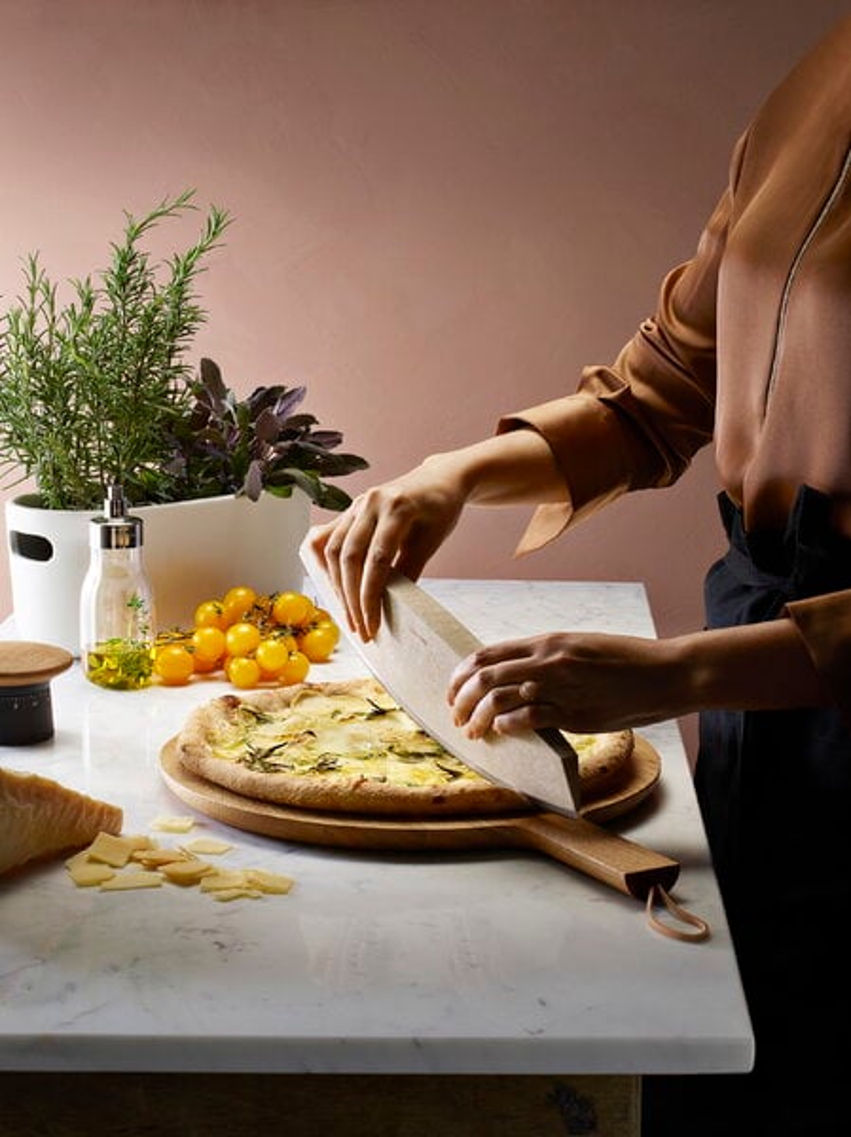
the pizza near (355, 755) longest visible dimension (m) = 0.3
